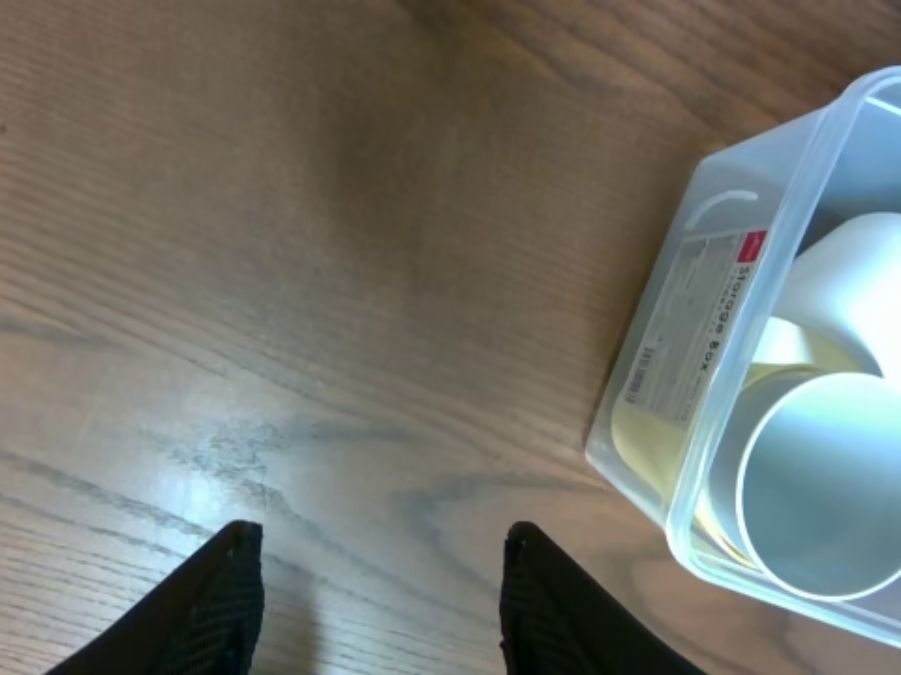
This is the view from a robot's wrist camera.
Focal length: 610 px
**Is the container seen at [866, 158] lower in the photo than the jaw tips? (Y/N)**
N

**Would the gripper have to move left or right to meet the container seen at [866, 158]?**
right

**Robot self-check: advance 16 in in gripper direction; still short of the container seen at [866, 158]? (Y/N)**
N

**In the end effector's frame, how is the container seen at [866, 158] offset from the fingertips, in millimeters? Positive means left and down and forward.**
(-190, -34, 169)

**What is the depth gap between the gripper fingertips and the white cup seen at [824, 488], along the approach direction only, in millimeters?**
101

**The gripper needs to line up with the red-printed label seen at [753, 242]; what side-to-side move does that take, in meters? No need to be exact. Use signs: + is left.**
-0.13

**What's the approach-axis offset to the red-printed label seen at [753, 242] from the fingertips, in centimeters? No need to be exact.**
13

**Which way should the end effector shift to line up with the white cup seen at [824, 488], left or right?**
right

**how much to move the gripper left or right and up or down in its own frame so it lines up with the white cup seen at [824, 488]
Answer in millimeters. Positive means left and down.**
(-163, 70)

